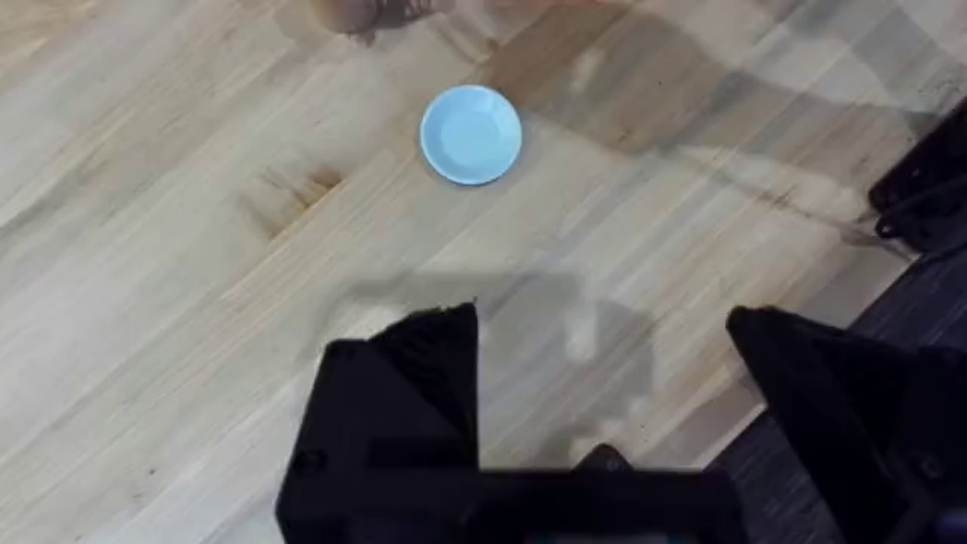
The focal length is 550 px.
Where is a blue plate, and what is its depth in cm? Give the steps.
Position in the image: (472, 135)
Opposite edges: (435, 99), (506, 169)
Size in pixels = √((506 - 435)² + (169 - 99)²) = 100 px
Physical size ≈ 7.8 cm
Distance from the camera = focal length · physical size / size in pixels = 550 · 7.8 / 100 = 42.9 cm
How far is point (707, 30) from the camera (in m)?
0.46
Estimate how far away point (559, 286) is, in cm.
43.7
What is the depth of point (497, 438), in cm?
42.5
